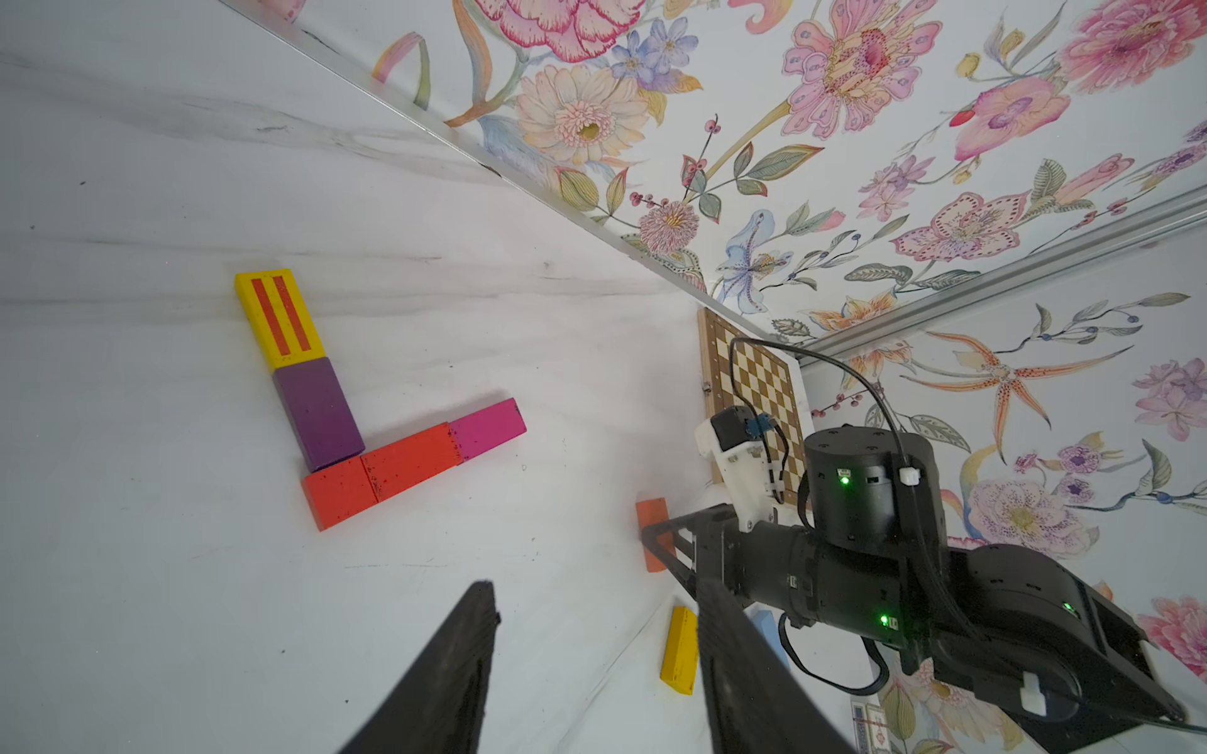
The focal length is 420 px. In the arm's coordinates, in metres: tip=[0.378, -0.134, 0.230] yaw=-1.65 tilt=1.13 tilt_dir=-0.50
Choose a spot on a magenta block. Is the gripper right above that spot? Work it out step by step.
Magenta block: pixel (492, 425)
Spot straight below the gripper: (347, 612)
Offset right in the picture ≈ 0.067 m
Offset up in the picture ≈ 0.119 m
Picture right, in the arm's axes = (cos(yaw), sin(yaw)) = (cos(-1.65), sin(-1.65)) = (-0.079, -0.997)
Picture up, in the arm's axes = (-sin(yaw), cos(yaw)) = (0.997, -0.079)
Move = offset right × picture right + offset up × picture up = 0.067 × (-0.079, -0.997) + 0.119 × (0.997, -0.079) = (0.113, -0.076) m
Target = tip + move = (0.378, -0.134) + (0.113, -0.076) = (0.491, -0.210) m
Length of the move = √(0.113² + (-0.076)²) = 0.136 m
Lined up (within 0.02 m)? 0.136 ≥ 0.02, so no
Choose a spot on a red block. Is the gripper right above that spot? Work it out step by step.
Red block: pixel (412, 459)
Spot straight below the gripper: (347, 612)
Offset right in the picture ≈ 0.014 m
Offset up in the picture ≈ 0.082 m
Picture right, in the arm's axes = (cos(yaw), sin(yaw)) = (cos(-1.65), sin(-1.65)) = (-0.079, -0.997)
Picture up, in the arm's axes = (-sin(yaw), cos(yaw)) = (0.997, -0.079)
Move = offset right × picture right + offset up × picture up = 0.014 × (-0.079, -0.997) + 0.082 × (0.997, -0.079) = (0.081, -0.020) m
Target = tip + move = (0.378, -0.134) + (0.081, -0.020) = (0.459, -0.154) m
Length of the move = √(0.081² + (-0.020)²) = 0.083 m
Lined up (within 0.02 m)? 0.083 ≥ 0.02, so no
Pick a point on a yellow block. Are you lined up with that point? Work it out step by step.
Yellow block: pixel (283, 325)
Spot straight below the gripper: (347, 612)
Offset right in the picture ≈ -0.075 m
Offset up in the picture ≈ 0.140 m
Picture right, in the arm's axes = (cos(yaw), sin(yaw)) = (cos(-1.65), sin(-1.65)) = (-0.079, -0.997)
Picture up, in the arm's axes = (-sin(yaw), cos(yaw)) = (0.997, -0.079)
Move = offset right × picture right + offset up × picture up = -0.075 × (-0.079, -0.997) + 0.140 × (0.997, -0.079) = (0.146, 0.064) m
Target = tip + move = (0.378, -0.134) + (0.146, 0.064) = (0.524, -0.070) m
Length of the move = √(0.146² + 0.064²) = 0.159 m
Lined up (within 0.02 m)? 0.159 ≥ 0.02, so no
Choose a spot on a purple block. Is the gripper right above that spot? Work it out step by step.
Purple block: pixel (307, 386)
Spot straight below the gripper: (347, 612)
Offset right in the picture ≈ -0.054 m
Offset up in the picture ≈ 0.110 m
Picture right, in the arm's axes = (cos(yaw), sin(yaw)) = (cos(-1.65), sin(-1.65)) = (-0.079, -0.997)
Picture up, in the arm's axes = (-sin(yaw), cos(yaw)) = (0.997, -0.079)
Move = offset right × picture right + offset up × picture up = -0.054 × (-0.079, -0.997) + 0.110 × (0.997, -0.079) = (0.114, 0.045) m
Target = tip + move = (0.378, -0.134) + (0.114, 0.045) = (0.492, -0.089) m
Length of the move = √(0.114² + 0.045²) = 0.123 m
Lined up (within 0.02 m)? 0.123 ≥ 0.02, so no
